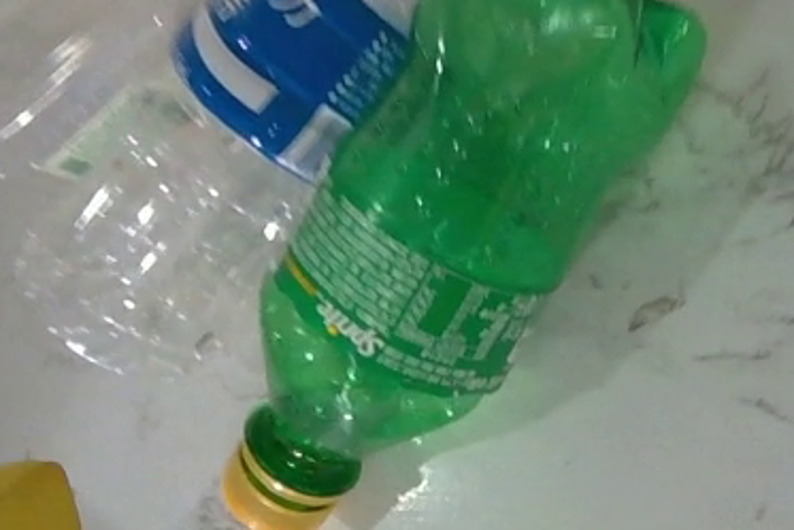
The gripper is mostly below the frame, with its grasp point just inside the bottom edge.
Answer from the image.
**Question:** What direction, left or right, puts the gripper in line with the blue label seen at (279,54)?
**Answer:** left

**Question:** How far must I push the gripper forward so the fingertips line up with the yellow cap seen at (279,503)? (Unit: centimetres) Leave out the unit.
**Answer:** 8.3

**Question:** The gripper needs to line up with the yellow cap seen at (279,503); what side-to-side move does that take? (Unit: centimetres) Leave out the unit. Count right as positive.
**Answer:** -5.1

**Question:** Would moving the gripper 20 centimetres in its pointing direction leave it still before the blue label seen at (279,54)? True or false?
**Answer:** false

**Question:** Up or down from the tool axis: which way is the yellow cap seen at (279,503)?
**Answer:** down

